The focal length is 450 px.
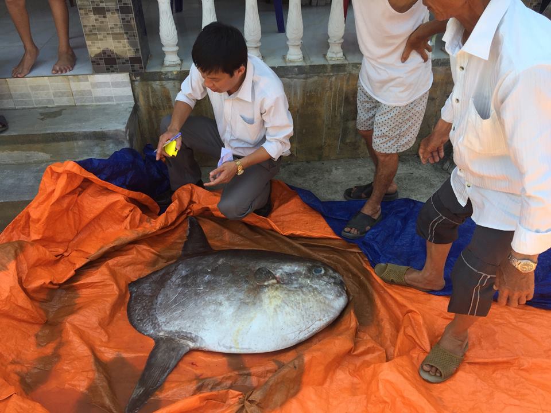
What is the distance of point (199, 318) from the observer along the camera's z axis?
2322 millimetres

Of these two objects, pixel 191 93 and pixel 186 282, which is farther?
pixel 191 93

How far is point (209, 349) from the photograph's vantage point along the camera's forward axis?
89.6 inches

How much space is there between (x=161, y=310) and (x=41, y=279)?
719mm

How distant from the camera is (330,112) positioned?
3734 millimetres

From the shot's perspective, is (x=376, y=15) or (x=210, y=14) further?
(x=210, y=14)

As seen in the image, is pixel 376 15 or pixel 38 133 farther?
pixel 38 133

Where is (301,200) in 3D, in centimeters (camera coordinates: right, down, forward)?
(18, -4, 320)

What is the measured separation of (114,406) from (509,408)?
1.78 m

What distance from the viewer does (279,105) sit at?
2695 millimetres

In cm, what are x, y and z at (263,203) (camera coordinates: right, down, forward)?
(-8, -2, 313)

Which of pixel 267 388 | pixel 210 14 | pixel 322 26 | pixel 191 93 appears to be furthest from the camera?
pixel 322 26

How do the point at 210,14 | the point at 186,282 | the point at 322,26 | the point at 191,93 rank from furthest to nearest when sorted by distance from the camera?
the point at 322,26 > the point at 210,14 > the point at 191,93 > the point at 186,282

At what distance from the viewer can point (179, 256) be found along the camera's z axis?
286cm

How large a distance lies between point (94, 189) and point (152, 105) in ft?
3.54

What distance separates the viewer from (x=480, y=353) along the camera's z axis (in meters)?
2.24

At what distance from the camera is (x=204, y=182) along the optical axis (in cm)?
369

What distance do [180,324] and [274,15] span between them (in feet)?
12.2

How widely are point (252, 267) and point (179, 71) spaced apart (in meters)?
1.83

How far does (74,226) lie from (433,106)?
2946 millimetres

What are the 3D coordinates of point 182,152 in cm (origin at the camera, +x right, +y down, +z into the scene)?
(-66, -38, 317)

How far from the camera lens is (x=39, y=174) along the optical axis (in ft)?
10.5

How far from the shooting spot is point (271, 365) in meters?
2.22
